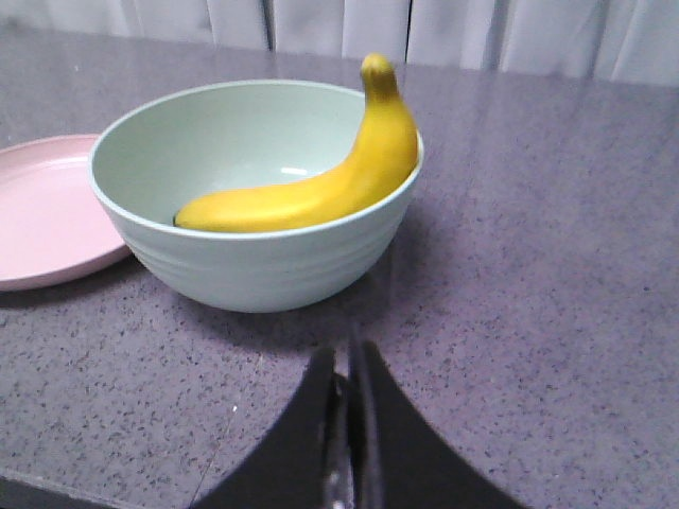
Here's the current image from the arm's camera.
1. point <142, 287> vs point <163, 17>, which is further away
Point <163, 17>.
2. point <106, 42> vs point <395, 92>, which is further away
Point <106, 42>.
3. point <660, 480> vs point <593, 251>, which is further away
Point <593, 251>.
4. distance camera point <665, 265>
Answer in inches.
15.0 inches.
